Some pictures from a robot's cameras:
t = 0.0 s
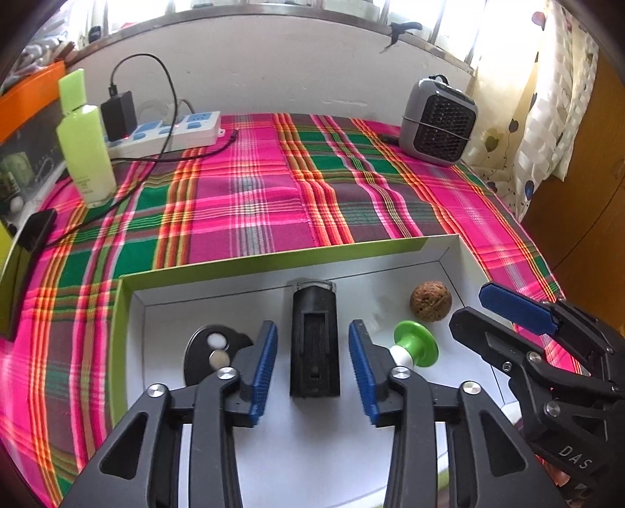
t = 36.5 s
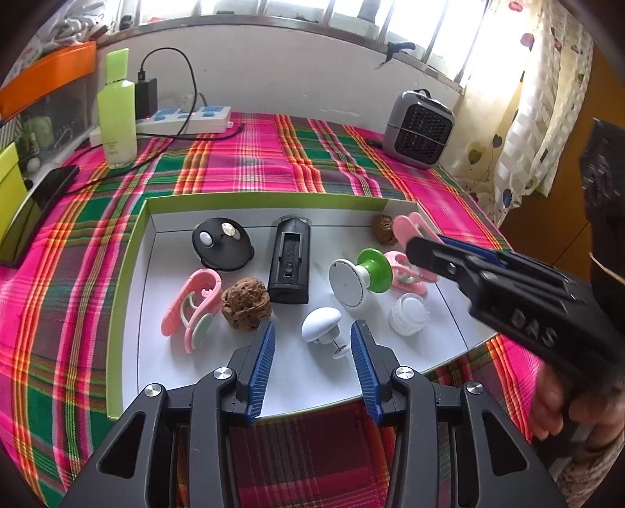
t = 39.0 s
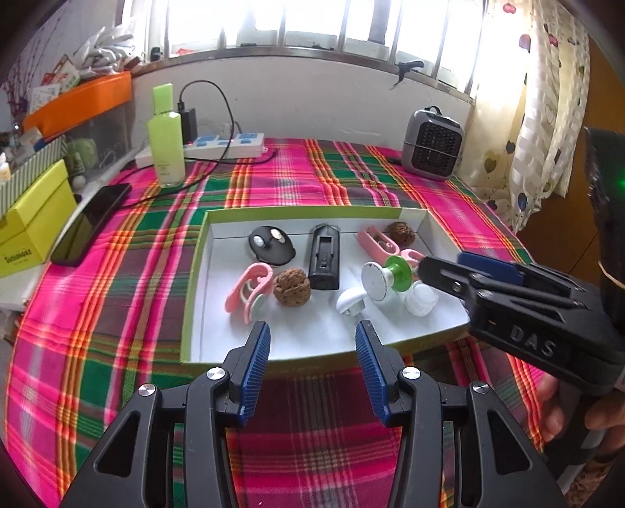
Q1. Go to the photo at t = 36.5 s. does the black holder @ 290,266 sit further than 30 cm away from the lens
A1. no

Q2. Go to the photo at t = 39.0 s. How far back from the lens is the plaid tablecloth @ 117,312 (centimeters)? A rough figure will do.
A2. 16 cm

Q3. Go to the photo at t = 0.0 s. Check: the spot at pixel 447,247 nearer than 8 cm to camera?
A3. no

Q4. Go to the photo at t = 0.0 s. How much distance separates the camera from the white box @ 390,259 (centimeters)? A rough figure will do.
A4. 17 cm

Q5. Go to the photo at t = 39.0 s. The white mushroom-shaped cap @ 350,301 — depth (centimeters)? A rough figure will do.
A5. 17 cm

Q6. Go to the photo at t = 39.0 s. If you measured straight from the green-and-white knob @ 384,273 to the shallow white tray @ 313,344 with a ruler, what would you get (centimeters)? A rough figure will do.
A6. 8 cm

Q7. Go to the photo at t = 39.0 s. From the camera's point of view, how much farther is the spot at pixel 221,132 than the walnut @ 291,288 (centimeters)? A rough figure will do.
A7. 32 cm

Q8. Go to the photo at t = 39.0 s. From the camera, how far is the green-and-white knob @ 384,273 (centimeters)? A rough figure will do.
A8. 18 cm

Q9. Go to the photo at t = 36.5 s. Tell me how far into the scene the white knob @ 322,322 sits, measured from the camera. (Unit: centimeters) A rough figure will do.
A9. 13 cm

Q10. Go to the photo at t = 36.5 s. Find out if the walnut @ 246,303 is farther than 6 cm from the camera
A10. yes

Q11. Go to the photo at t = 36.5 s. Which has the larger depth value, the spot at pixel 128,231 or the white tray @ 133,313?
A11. the spot at pixel 128,231

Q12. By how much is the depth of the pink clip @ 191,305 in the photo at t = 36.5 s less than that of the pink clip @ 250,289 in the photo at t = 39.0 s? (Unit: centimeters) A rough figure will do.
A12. 5 cm

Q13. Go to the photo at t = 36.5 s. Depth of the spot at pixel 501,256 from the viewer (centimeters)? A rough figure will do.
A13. 12 cm

